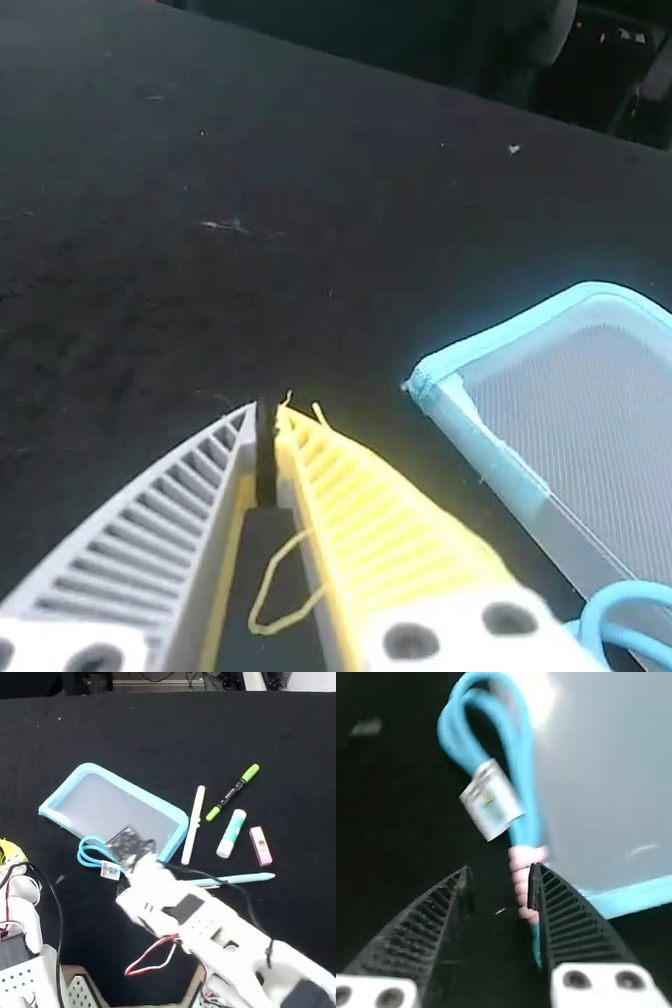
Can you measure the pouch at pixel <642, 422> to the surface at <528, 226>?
Approx. 12.5 centimetres
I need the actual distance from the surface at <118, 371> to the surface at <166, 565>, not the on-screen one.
Approx. 17.1 centimetres
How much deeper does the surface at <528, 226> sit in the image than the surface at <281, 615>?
Approx. 14.7 centimetres
